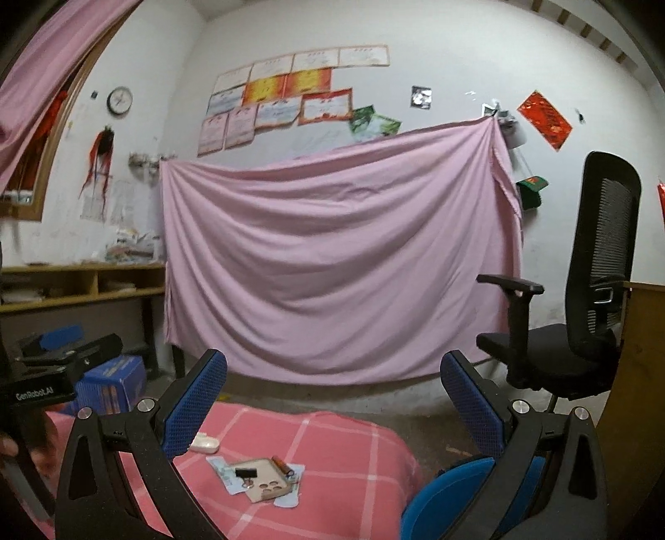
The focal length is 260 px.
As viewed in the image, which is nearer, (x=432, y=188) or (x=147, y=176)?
(x=432, y=188)

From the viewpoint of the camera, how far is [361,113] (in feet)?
3.38

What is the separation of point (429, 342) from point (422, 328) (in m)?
0.07

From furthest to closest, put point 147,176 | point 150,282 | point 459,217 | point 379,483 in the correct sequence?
point 147,176 → point 150,282 → point 459,217 → point 379,483

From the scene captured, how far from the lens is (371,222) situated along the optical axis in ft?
3.28

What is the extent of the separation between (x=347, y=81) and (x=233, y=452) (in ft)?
4.86

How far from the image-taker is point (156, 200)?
1277mm

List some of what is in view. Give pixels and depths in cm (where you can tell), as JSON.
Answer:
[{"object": "black office chair", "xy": [582, 316]}, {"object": "white tray", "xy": [204, 443], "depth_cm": 24.3}, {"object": "small battery-like cylinder", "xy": [281, 464], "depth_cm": 23.6}, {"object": "blue round bin", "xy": [453, 494]}, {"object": "cardboard", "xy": [259, 477], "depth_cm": 20.9}]

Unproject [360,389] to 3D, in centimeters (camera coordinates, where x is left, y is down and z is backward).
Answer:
(-14.2, 51.7, -108.3)

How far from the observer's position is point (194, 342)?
3.691ft

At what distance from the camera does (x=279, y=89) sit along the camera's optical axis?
43.83 inches

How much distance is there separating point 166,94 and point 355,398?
2341mm

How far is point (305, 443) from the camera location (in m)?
0.28

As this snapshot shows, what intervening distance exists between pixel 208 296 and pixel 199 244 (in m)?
0.26

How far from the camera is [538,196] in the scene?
2.638 feet

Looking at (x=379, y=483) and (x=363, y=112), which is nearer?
(x=379, y=483)

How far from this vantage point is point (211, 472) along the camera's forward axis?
0.656ft

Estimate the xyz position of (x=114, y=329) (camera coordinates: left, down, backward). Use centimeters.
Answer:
(124.6, 30.2, -106.3)
